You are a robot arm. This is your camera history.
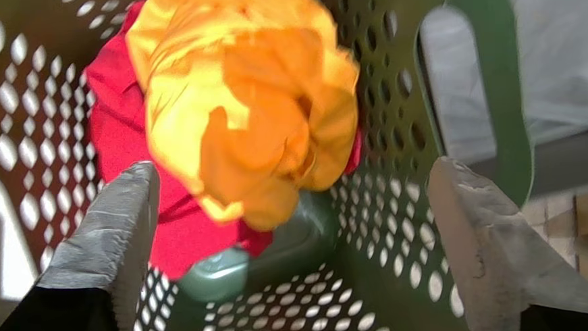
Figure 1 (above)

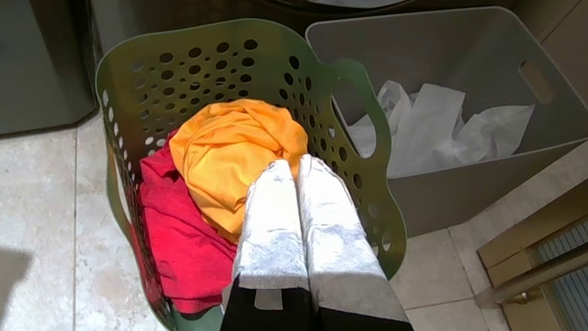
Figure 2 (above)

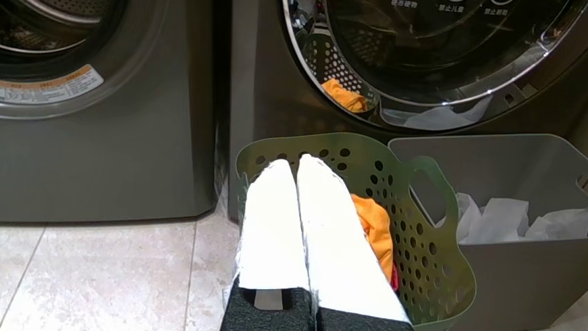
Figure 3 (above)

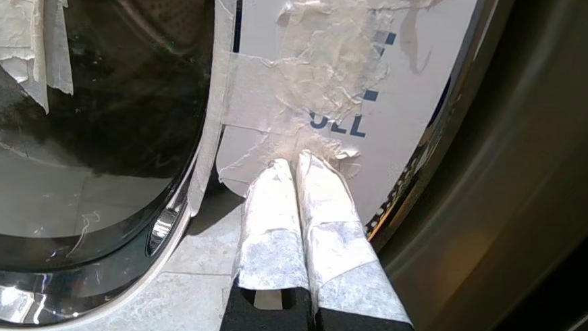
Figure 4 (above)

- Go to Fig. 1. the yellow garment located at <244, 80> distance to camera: 0.323m
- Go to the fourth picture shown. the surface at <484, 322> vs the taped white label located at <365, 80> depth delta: 0.080m
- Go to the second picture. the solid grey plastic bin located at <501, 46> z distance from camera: 0.752m
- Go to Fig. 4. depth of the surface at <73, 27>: 0.162m
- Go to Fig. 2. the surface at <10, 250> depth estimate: 0.651m
